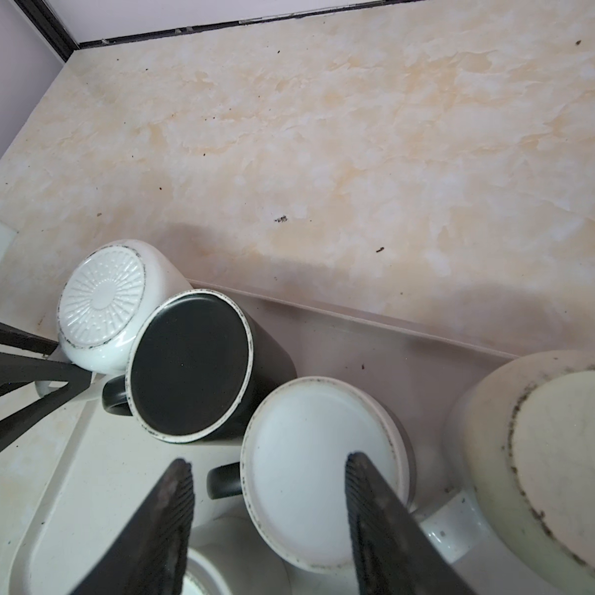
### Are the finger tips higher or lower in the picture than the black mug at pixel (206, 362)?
Lower

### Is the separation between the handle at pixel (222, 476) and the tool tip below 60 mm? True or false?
False

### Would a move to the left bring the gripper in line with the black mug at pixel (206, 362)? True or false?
True

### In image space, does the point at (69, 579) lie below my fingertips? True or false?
True

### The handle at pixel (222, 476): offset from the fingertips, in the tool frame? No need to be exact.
23 mm to the left, then 90 mm down, then 61 mm forward

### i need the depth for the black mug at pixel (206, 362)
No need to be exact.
Approximately 182 mm

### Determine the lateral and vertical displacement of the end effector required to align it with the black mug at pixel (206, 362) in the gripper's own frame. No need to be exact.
31 mm to the left, then 31 mm down

